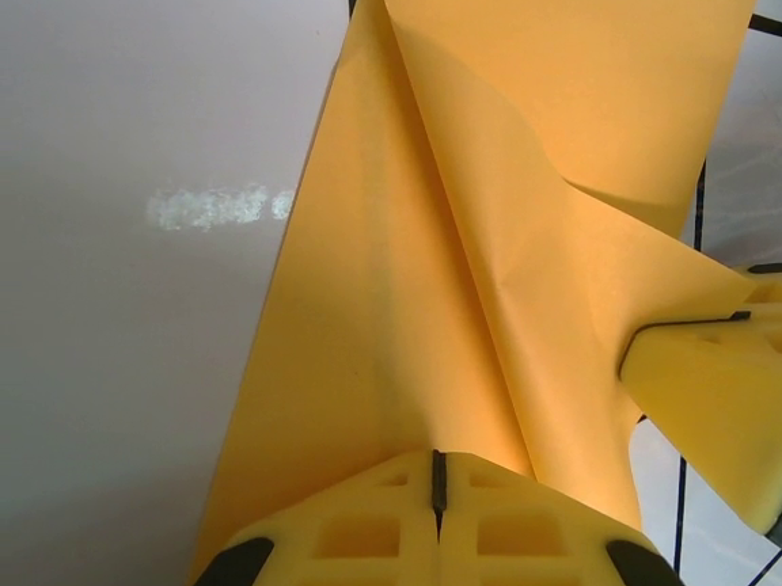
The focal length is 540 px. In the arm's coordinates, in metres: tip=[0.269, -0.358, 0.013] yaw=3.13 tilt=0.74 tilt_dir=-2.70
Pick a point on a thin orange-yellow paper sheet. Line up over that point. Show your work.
Thin orange-yellow paper sheet: at (478, 254)
Going straight down, the gripper lands at: (428, 471)
Gap right in the picture ≈ 0.003 m
Gap up in the picture ≈ 0.040 m
Picture right, in the arm's axes = (cos(yaw), sin(yaw)) = (cos(3.13), sin(3.13)) = (-1.000, 0.012)
Picture up, in the arm's axes = (-sin(yaw), cos(yaw)) = (-0.012, -1.000)
Move = gap right · picture right + gap up · picture up = 0.003 · (-1.000, 0.012) + 0.040 · (-0.012, -1.000) = (-0.003, -0.040) m
Target = tip + move = (0.269, -0.358) + (-0.003, -0.040) = (0.266, -0.398) m
Distance to move = √((-0.003)² + (-0.040)²) = 0.040 m
Lined up to begin with (within 0.02 m)? 0.040 ≥ 0.02, so no
